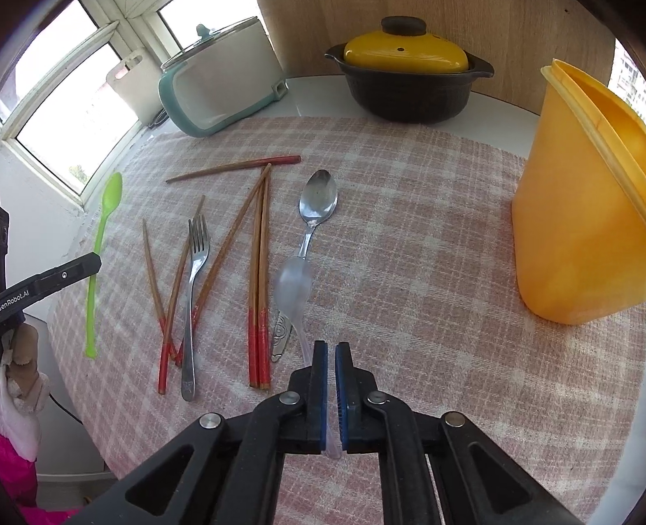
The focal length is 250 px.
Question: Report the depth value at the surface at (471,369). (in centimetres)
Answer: 13.8 centimetres.

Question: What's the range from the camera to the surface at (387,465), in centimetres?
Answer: 5.4 centimetres.

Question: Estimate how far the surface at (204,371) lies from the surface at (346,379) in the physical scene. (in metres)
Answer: 0.150 metres.

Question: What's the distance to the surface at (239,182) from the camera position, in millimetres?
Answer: 266 millimetres.

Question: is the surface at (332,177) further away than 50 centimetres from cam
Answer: No.

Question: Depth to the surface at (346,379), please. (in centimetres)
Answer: 8.9 centimetres.

